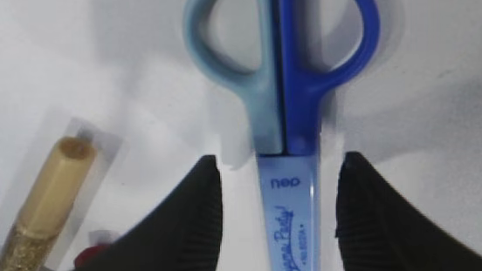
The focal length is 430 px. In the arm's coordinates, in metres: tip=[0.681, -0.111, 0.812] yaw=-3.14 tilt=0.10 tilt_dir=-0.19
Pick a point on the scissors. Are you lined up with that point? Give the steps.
Scissors: pixel (284, 84)
Spot straight below the gripper: (277, 158)
Gap right in the picture ≈ 0.002 m
Gap up in the picture ≈ 0.022 m
Picture right, in the arm's axes = (cos(yaw), sin(yaw)) = (cos(-3.14), sin(-3.14)) = (-1.000, -0.002)
Picture up, in the arm's axes = (-sin(yaw), cos(yaw)) = (0.002, -1.000)
Move = gap right · picture right + gap up · picture up = 0.002 · (-1.000, -0.002) + 0.022 · (0.002, -1.000) = (-0.002, -0.022) m
Goal = tip + move = (0.681, -0.111) + (-0.002, -0.022) = (0.679, -0.133) m
Length of the move = √((-0.002)² + (-0.022)²) = 0.022 m
Lined up (within 0.02 m)? 0.022 ≥ 0.02, so no
